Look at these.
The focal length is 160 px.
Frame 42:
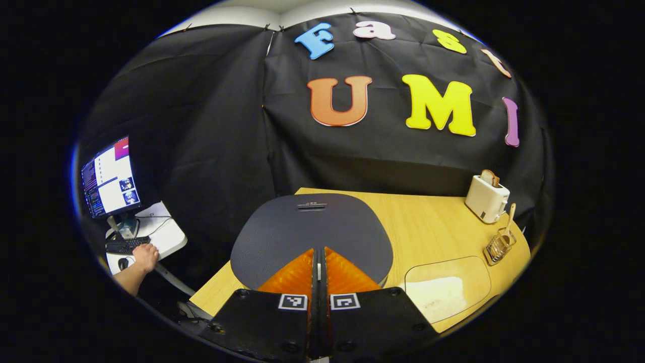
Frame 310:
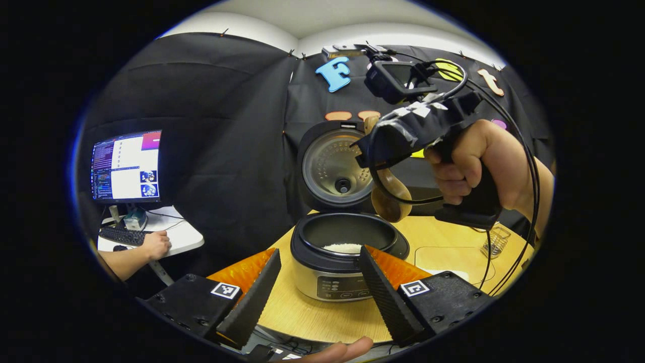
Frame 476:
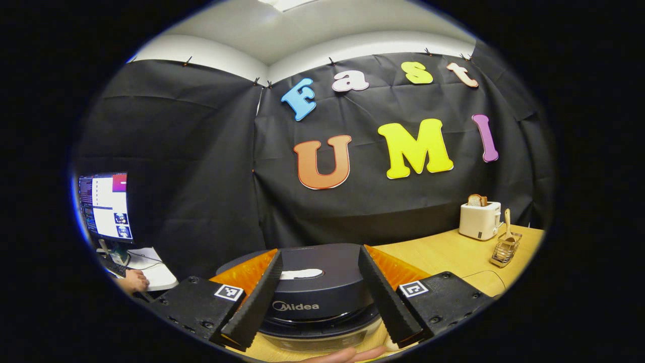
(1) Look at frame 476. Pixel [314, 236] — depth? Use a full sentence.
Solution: The estimated depth of pixel [314, 236] from the camera is 0.764 meters.
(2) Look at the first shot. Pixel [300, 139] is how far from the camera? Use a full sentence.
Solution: Pixel [300, 139] lies at roughly 0.740 meters from the camera.
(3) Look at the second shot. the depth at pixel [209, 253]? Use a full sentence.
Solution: The estimated depth of pixel [209, 253] from the camera is 0.640 meters.
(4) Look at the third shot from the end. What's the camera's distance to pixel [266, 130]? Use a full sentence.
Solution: The scene depth at pixel [266, 130] is 0.784 meters.
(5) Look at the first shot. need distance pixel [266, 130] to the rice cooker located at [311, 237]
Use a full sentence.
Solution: The vector from pixel [266, 130] to the rice cooker located at [311, 237] has a length of 0.775 meters.
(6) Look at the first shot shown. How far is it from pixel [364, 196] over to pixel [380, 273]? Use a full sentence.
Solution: The actual distance between pixel [364, 196] and pixel [380, 273] is close to 0.579 meters.
